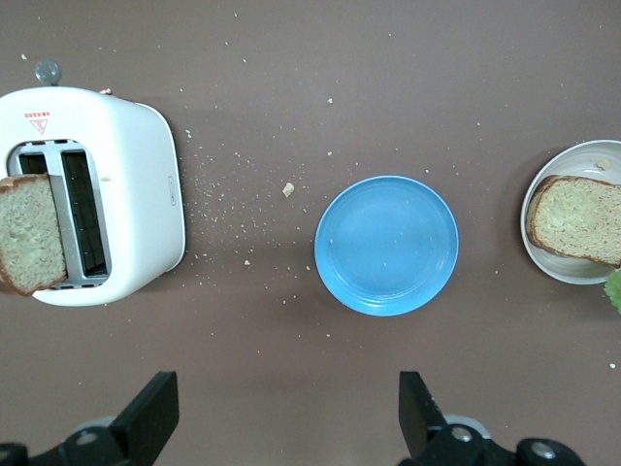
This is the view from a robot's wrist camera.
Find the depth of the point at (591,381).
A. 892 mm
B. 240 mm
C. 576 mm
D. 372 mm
C. 576 mm
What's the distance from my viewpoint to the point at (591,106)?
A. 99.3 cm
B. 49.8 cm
B. 49.8 cm
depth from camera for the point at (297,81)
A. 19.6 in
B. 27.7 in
A. 19.6 in
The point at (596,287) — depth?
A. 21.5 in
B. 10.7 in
A. 21.5 in
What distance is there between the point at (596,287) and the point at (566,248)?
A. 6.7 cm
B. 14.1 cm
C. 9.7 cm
C. 9.7 cm
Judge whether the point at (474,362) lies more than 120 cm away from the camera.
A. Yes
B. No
B. No
